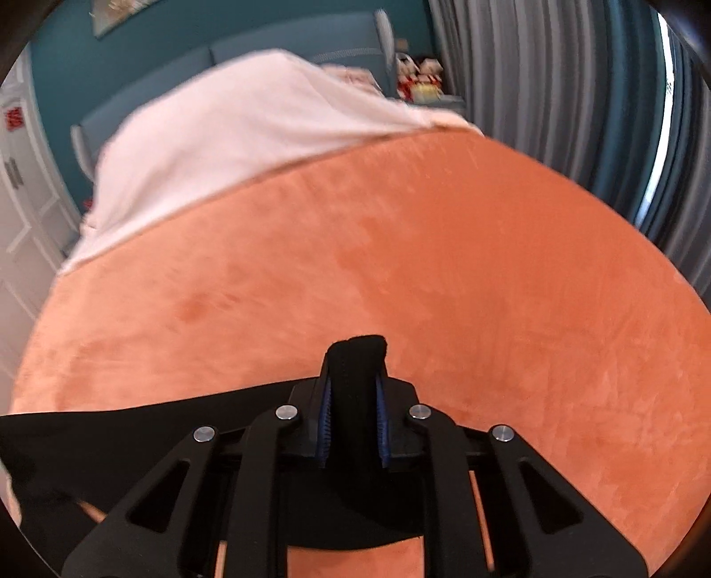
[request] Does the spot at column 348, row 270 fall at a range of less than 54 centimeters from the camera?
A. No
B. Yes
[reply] B
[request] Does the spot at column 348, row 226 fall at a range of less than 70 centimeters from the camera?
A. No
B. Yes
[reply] B
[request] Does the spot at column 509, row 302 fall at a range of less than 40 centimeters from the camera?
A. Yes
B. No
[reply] A
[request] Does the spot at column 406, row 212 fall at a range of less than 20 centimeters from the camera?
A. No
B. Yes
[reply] A
